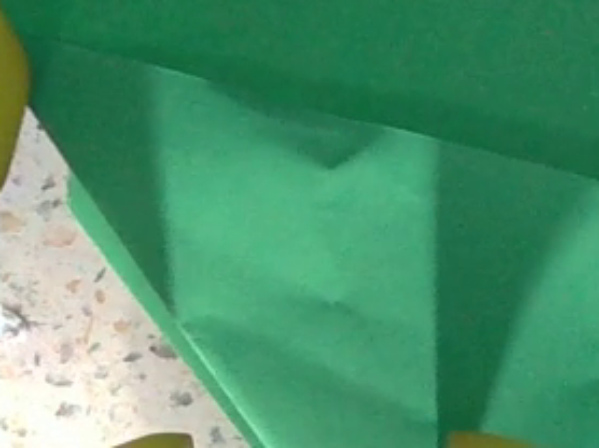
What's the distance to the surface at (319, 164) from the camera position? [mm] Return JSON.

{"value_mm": 106}

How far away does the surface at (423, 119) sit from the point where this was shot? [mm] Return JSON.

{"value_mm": 126}

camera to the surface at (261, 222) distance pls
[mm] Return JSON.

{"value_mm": 107}

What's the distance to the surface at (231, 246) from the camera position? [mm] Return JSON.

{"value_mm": 107}

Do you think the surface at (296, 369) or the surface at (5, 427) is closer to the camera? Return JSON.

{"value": "surface at (296, 369)"}

